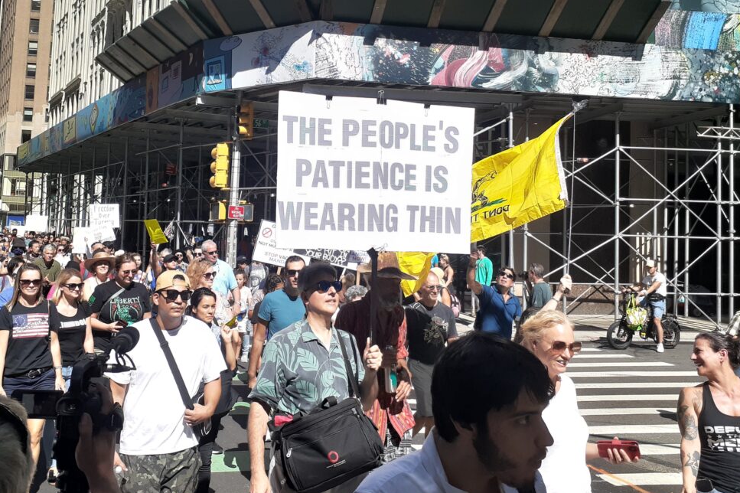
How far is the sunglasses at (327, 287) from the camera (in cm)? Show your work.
Edges: (310, 287), (341, 285)
Physical size: about 15.5 cm
Apparent size = sqrt((341 - 310)^2 + (287 - 285)^2) = 31 px
Focal length: about 720 px
Depth = focal length * physical size / apparent size = 720 * 15.5 / 31 = 360.0 cm
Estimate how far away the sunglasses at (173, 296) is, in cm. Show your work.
Edges: (156, 292), (192, 292)
Physical size: about 19.1 cm
Apparent size = 192 - 156 = 36 px
Depth = focal length * physical size / apparent size = 720 * 19.1 / 36 = 382.0 cm
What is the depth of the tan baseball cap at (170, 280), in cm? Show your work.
Edges: (155, 282), (188, 278)
Physical size: about 16.9 cm
Apparent size = sqrt((188 - 155)^2 + (282 - 278)^2) = 33 px
Depth = focal length * physical size / apparent size = 720 * 16.9 / 33 = 368.7 cm
